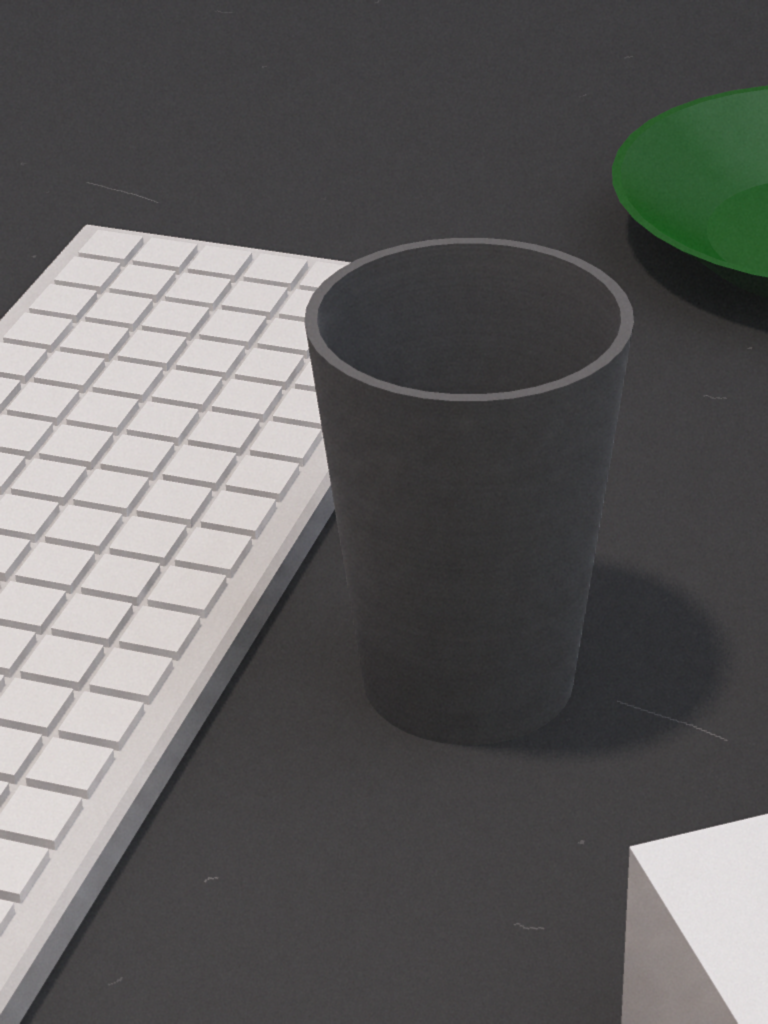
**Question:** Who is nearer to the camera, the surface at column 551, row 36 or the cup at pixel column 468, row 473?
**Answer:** The cup at pixel column 468, row 473

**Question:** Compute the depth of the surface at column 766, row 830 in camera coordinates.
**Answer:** 55.2 cm

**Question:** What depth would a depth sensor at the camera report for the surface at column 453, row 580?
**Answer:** 62.4 cm

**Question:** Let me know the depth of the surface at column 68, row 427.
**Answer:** 75.7 cm

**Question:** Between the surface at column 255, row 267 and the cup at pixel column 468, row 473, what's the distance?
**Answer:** 24.9 cm

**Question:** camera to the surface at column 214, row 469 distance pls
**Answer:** 73.7 cm

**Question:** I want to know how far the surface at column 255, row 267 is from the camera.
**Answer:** 83.5 cm

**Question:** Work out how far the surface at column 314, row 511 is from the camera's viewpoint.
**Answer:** 72.8 cm

